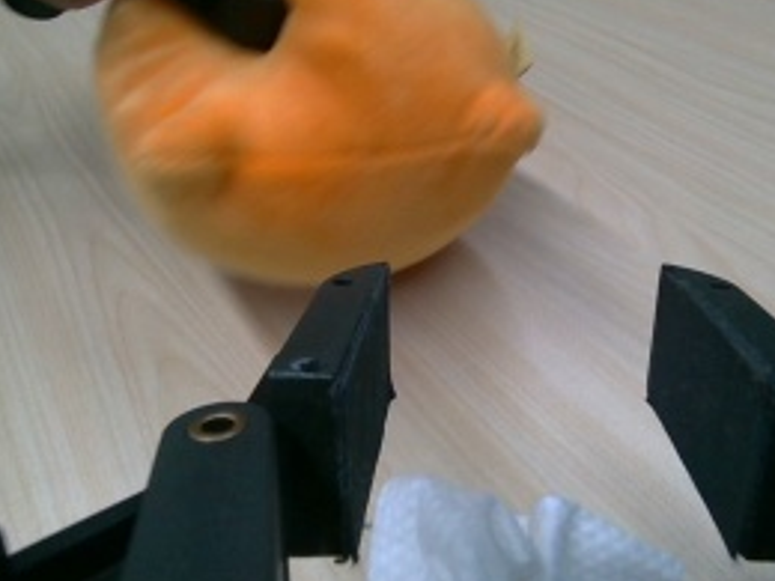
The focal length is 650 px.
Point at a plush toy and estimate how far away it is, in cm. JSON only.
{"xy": [320, 132], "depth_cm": 16.9}
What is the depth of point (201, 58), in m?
0.174
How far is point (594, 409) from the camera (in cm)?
20.2
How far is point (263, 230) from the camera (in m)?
0.177
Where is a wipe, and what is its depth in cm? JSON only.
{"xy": [514, 555], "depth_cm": 13.2}
